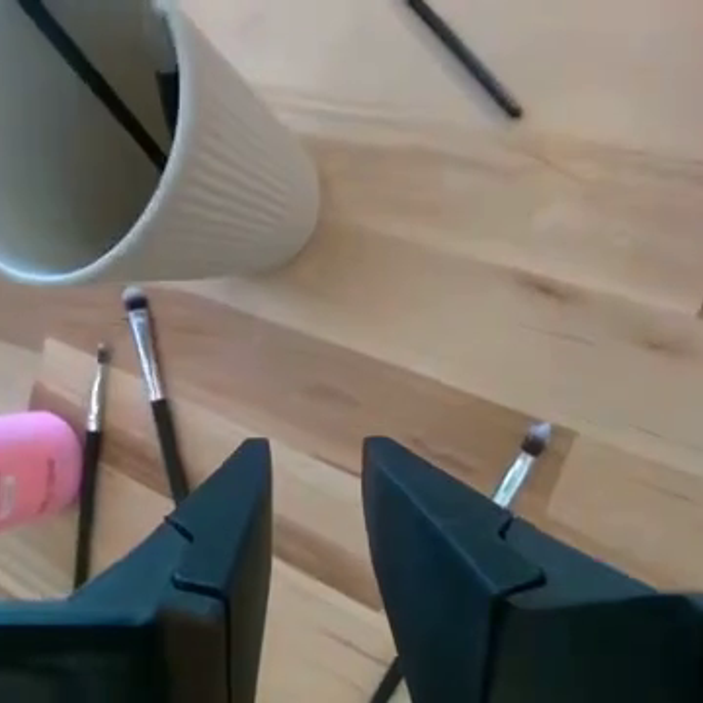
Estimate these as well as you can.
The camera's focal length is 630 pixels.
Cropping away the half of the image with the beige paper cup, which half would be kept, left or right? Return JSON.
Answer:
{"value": "right"}
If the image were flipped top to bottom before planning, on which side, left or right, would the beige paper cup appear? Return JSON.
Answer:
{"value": "left"}
